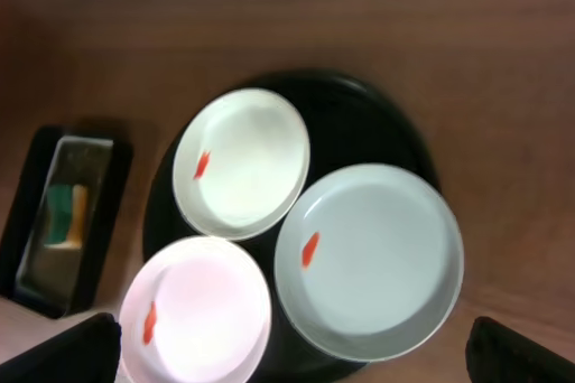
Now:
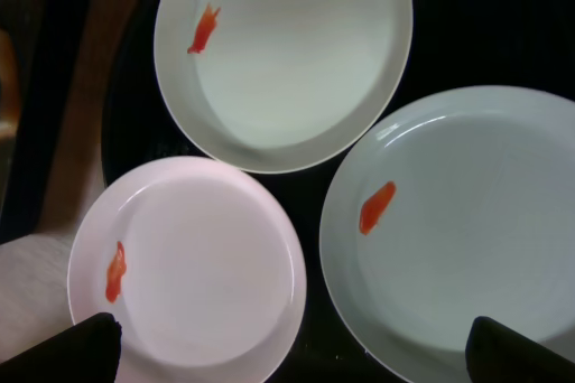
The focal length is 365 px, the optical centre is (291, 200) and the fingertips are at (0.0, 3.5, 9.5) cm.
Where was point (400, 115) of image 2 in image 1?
[312, 190]
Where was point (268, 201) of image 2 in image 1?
[244, 258]
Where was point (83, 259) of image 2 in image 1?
[128, 315]
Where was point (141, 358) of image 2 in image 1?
[168, 382]
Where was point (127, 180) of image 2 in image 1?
[156, 259]
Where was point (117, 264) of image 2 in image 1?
[150, 318]
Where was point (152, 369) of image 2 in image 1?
out of view
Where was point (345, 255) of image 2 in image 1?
[295, 285]
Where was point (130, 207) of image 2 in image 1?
[159, 277]
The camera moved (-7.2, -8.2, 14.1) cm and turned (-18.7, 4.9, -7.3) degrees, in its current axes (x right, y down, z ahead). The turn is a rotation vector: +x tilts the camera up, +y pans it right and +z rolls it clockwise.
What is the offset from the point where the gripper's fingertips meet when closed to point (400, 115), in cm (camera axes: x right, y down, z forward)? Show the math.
Same point in image 1: (312, 190)
Lens distortion: small
With the camera's turn undone = (312, 190) rotated by (18.7, -4.9, 7.3) degrees = (290, 67)
Parallax in x = 290 - 400 = -110 px
Pixels from centre = 290 - 291 = -1 px
Depth = (focal length * move right - pixels from centre * move ahead) / parallax = (365 * (-7.2) - (-1) * 14.1) / (-110) = (-2628 - (-14.1)) / (-110) = -2613.9 / (-110) = 23.8 cm
Right of the camera = (x - centre x) * depth / focal length = (400 - 291) * 23.8 / 365 = 7.1 cm
Down from the camera = (y - centre y) * depth / focal length = (115 - 200) * 23.8 / 365 = -5.5 cm
Offset = (right, down, depth) - fingertips = (7.1, -5.5, 23.8) - (0.0, 3.5, 9.5) = (7.1, -9.0, 14.3) cm
Is that point where the fingertips would close? no
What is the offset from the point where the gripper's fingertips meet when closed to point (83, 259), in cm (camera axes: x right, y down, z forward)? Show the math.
Same point in image 1: (128, 315)
Lens distortion: small
With the camera's turn undone = (128, 315) rotated by (18.7, -4.9, 7.3) degrees = (90, 171)
Parallax in y = 171 - 259 = -88 px
Pixels from centre = 171 - 200 = -29 px
Depth = (focal length * move down - pixels from centre * move ahead) / parallax = (365 * (-8.2) - (-29) * 14.1) / (-88) = (-2993 - (-408.9)) / (-88) = -2584.1 / (-88) = 29.4 cm
Right of the camera ~ -17.0 cm
Down from the camera ~ 4.8 cm
Offset = (right, down, depth) - fingertips = (-17.0, 4.8, 29.4) - (0.0, 3.5, 9.5) = (-17.0, 1.3, 19.9) cm
Is that point where the fingertips would close? no
